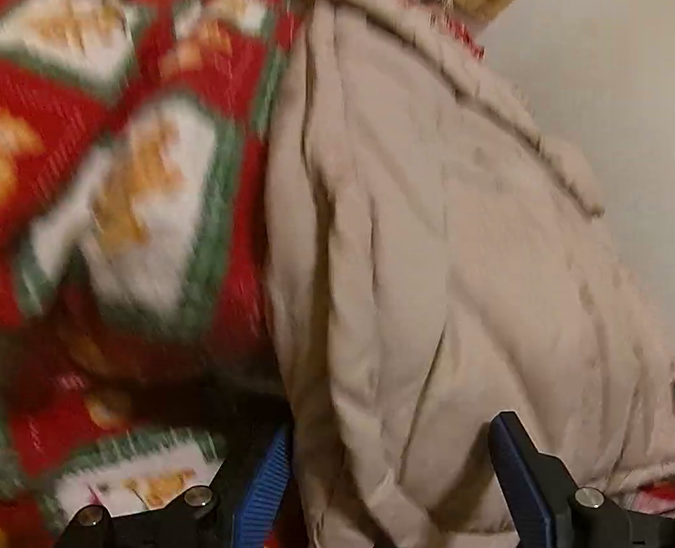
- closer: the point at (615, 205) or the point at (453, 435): the point at (453, 435)
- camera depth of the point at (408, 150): 0.156 meters
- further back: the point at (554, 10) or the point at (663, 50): the point at (554, 10)
